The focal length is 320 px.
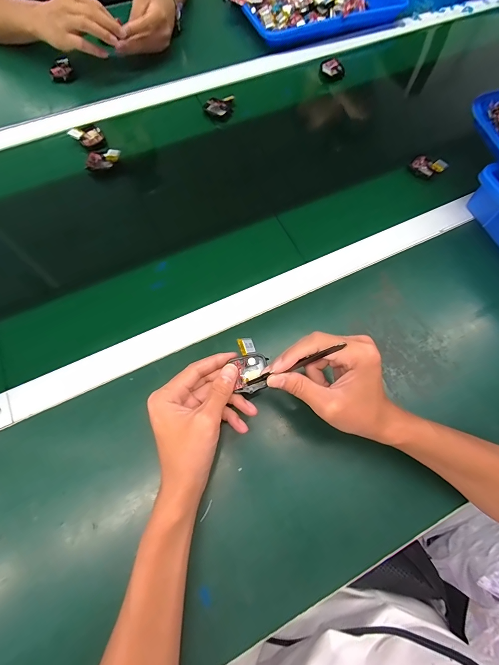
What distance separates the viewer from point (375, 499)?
34.2cm

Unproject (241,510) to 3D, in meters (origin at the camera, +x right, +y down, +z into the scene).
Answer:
(-0.008, 0.188, 0.336)

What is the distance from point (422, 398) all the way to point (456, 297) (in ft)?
0.530

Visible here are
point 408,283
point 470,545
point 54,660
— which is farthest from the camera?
point 470,545

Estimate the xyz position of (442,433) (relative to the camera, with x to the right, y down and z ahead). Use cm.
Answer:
(18.5, 9.7, 30.6)

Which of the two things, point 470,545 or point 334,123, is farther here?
point 334,123

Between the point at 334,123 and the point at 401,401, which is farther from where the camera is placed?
the point at 334,123

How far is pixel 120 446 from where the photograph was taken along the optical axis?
353 mm

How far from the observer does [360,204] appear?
0.531 m

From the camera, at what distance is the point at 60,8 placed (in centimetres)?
50.3

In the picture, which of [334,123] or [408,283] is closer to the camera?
[408,283]

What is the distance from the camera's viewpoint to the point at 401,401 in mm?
384

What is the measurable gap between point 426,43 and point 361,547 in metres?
2.338

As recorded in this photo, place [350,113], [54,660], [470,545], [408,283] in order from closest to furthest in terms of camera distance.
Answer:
[54,660] → [408,283] → [470,545] → [350,113]

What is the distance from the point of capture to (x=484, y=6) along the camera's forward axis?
0.716 metres

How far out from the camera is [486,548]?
0.562 m

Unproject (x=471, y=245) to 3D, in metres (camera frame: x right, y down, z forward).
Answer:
(0.325, -0.127, 0.467)

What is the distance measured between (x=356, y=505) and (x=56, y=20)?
2.699 feet

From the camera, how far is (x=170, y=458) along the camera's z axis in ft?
0.936

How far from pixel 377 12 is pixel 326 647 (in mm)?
1002

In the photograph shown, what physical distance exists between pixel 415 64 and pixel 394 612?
2478 millimetres

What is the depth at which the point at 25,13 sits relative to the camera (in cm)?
52.7

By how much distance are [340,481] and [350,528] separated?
0.044 metres
